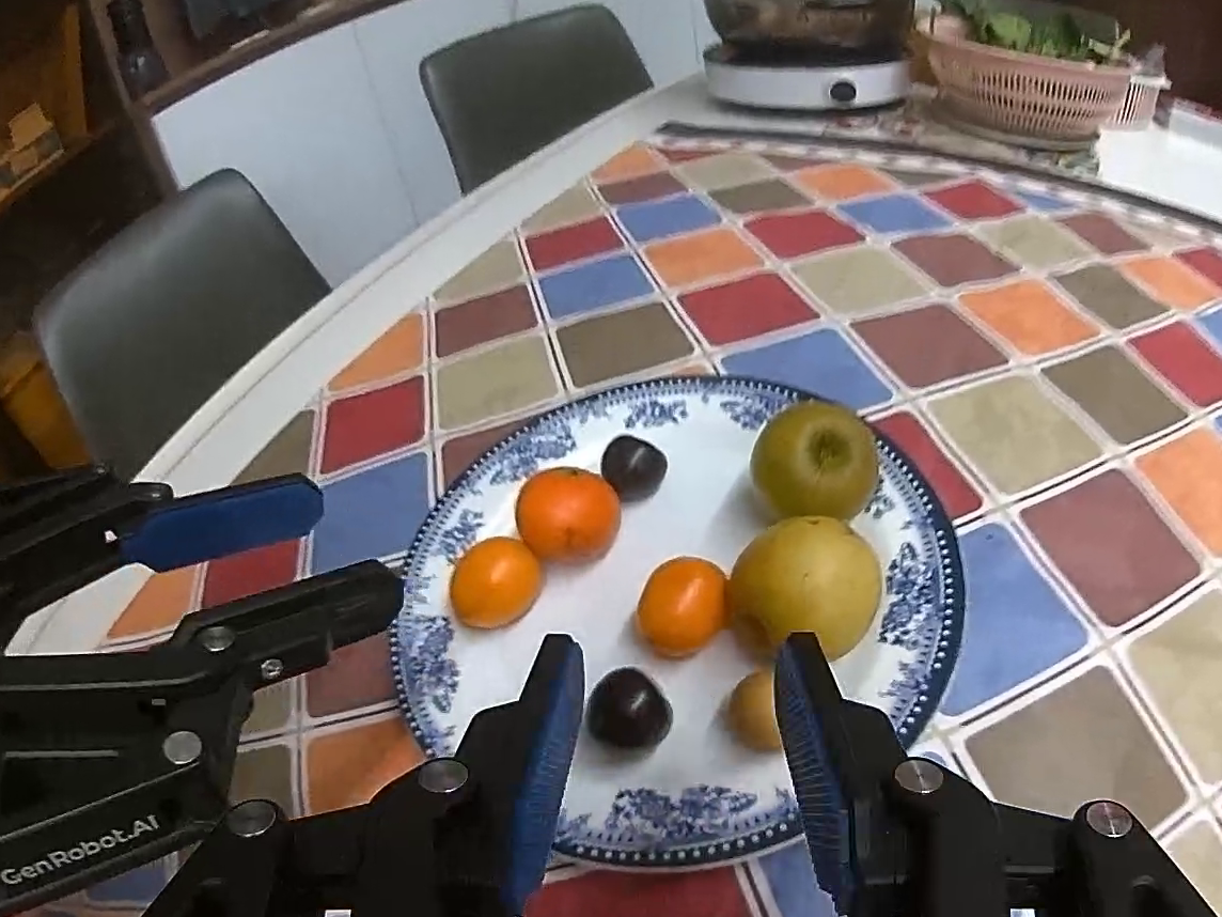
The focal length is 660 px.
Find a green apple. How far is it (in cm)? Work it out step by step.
Pixel: (814, 459)
Endpoints: (751, 458), (878, 462)
Apparent span = √((878 − 751)² + (462 − 458)²) = 127 px
True span ≈ 4.6 cm
Depth = focal length × true span ÷ apparent span = 660 × 4.6 ÷ 127 = 23.9 cm
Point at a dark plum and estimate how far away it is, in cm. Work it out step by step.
Pixel: (635, 467)
Endpoints: (609, 444), (656, 490)
Apparent span = √((656 − 609)² + (490 − 444)²) = 66 px
True span ≈ 2.7 cm
Depth = focal length × true span ÷ apparent span = 660 × 2.7 ÷ 66 = 27.0 cm
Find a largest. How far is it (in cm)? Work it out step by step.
Pixel: (568, 512)
Endpoints: (515, 516), (621, 516)
Apparent span = 621 − 515 = 106 px
True span ≈ 4.0 cm
Depth = focal length × true span ÷ apparent span = 660 × 4.0 ÷ 106 = 24.9 cm
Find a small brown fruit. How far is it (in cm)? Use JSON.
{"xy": [755, 710], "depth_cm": 18.8}
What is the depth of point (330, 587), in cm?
12.3
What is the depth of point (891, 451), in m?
0.26
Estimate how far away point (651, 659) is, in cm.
22.5
